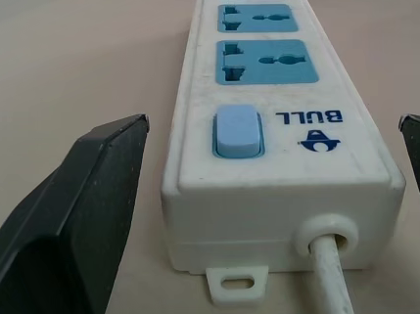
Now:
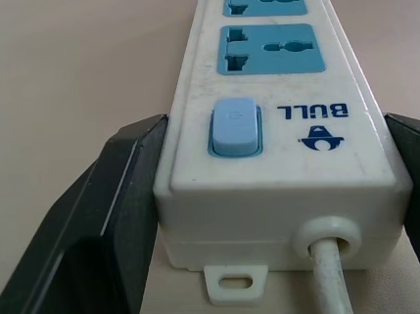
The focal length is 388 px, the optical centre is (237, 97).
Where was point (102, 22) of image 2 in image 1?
hidden
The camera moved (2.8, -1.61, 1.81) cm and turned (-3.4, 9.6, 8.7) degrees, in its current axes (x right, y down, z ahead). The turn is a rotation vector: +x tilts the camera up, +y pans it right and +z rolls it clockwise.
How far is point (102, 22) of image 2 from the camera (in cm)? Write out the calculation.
Match in image 1: hidden, so can't triangulate
Depth by eye: about 22.5 cm
